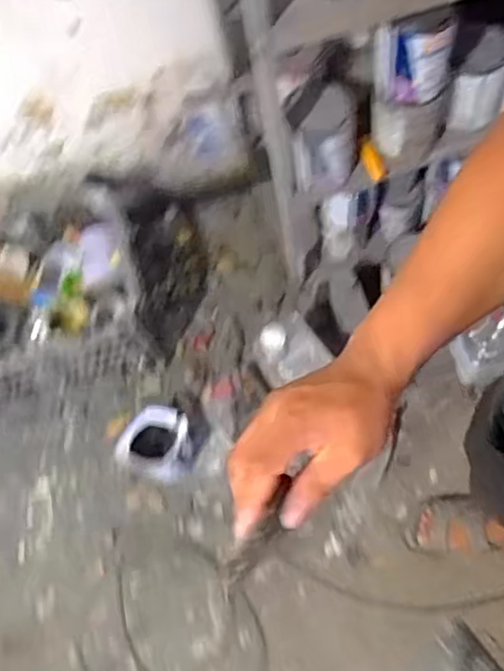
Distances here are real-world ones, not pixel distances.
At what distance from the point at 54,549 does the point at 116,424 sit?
0.288 m

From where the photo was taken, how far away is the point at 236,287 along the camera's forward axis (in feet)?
5.081

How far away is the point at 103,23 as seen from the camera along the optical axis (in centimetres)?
105.6

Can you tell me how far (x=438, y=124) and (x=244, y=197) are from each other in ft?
2.179

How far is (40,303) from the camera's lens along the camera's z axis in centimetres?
139.6

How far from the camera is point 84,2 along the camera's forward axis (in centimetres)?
100.9

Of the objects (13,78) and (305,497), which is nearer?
(305,497)

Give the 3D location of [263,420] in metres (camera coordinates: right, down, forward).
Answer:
(0.008, 0.052, 0.382)

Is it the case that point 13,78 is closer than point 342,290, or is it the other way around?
point 13,78

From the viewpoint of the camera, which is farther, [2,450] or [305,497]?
[2,450]

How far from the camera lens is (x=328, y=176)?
989mm

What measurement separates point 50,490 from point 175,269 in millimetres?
589

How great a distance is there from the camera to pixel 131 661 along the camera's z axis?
4.131 feet

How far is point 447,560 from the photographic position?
1255 mm

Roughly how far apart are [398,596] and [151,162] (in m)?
1.065

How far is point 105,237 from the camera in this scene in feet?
4.720

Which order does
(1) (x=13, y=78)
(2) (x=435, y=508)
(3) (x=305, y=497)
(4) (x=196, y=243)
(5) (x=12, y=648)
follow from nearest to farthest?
(3) (x=305, y=497) → (1) (x=13, y=78) → (2) (x=435, y=508) → (5) (x=12, y=648) → (4) (x=196, y=243)

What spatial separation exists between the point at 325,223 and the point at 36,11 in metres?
0.624

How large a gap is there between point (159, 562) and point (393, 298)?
1.037m

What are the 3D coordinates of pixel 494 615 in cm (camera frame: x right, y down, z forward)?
(48.0, 55.4, 119.4)

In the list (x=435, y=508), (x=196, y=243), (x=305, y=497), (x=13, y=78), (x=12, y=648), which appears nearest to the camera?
(x=305, y=497)

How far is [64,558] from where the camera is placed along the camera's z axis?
1.385 metres

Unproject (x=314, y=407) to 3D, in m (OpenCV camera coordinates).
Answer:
(0.039, 0.044, 0.376)
